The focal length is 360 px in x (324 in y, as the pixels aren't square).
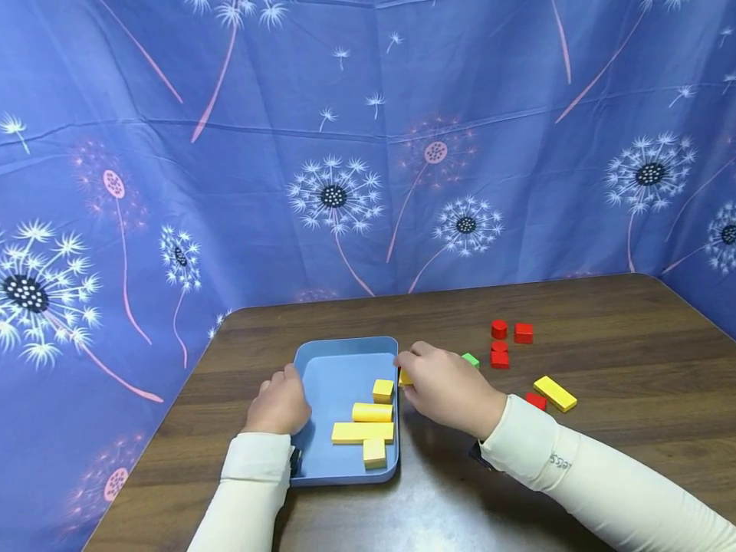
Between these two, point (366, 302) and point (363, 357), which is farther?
point (366, 302)

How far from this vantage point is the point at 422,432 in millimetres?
531

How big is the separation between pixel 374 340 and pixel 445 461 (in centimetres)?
24.5

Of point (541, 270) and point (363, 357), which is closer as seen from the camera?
point (363, 357)

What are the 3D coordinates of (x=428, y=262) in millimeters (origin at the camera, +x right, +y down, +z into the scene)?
(137, -33, 796)

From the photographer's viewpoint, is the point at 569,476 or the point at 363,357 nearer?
the point at 569,476

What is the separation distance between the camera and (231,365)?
2.360ft

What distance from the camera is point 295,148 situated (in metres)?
0.633

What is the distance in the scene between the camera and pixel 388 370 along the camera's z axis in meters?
0.621

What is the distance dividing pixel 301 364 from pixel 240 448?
0.211 metres

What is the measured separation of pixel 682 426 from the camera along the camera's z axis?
46.9cm

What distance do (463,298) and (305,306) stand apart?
0.378 m

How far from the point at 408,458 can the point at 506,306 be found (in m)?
0.415

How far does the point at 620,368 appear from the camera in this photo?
0.567 meters

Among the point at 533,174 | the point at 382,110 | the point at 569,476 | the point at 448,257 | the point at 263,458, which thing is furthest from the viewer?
the point at 448,257

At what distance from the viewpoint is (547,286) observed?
31.62 inches

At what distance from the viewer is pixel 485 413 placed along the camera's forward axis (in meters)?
0.363

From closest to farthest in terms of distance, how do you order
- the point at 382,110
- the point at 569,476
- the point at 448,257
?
the point at 569,476
the point at 382,110
the point at 448,257

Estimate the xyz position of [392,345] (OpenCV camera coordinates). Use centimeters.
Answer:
(4.6, 14.2, 64.9)

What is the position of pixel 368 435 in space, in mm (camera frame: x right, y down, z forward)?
(2, 252, 507)

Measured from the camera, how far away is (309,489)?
1.611 ft

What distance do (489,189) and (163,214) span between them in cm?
60.7

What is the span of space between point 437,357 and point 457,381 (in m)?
0.043
